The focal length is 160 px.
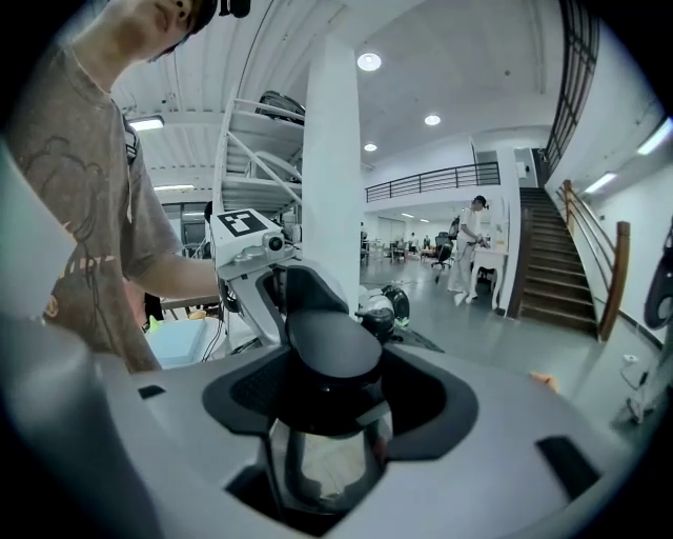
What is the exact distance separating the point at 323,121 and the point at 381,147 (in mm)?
7146

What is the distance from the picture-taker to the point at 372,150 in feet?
19.645

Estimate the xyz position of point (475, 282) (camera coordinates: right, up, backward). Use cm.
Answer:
(193.4, -23.5, -177.9)

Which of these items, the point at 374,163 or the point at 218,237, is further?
the point at 374,163

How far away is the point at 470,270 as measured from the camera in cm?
199.8

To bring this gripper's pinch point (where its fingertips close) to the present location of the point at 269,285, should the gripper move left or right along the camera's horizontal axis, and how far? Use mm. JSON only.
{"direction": "left", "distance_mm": 73}

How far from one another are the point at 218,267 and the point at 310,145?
34.13 inches

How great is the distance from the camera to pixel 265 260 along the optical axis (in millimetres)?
183

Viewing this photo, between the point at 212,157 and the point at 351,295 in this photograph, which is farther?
the point at 212,157

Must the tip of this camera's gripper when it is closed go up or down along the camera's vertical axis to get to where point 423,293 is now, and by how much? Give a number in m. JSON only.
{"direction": "down", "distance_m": 0.399}

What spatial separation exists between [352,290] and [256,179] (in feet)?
2.683

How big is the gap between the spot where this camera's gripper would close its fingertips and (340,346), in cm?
1.1

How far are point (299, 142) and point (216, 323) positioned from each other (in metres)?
1.366

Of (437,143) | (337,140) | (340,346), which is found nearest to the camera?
(340,346)

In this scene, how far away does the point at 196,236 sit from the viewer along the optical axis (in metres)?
4.633

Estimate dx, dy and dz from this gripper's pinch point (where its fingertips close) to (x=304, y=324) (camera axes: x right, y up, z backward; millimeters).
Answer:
(-20, 4, -19)

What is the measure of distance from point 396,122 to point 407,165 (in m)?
1.889

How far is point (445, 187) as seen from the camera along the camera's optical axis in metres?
4.826

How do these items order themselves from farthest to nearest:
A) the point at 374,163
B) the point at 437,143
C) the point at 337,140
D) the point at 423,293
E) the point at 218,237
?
the point at 374,163, the point at 437,143, the point at 423,293, the point at 337,140, the point at 218,237

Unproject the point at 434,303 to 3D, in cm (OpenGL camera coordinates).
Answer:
(136.6, -52.9, -197.1)

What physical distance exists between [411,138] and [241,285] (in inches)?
305.15

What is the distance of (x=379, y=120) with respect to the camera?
442.4 cm

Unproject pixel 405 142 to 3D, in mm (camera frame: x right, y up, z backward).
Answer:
(2843, 5105, -5283)

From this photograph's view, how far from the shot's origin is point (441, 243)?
14.569 ft

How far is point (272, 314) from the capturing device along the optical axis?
126 mm

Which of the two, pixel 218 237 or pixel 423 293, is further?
pixel 423 293

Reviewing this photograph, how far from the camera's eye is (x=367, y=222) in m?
6.969
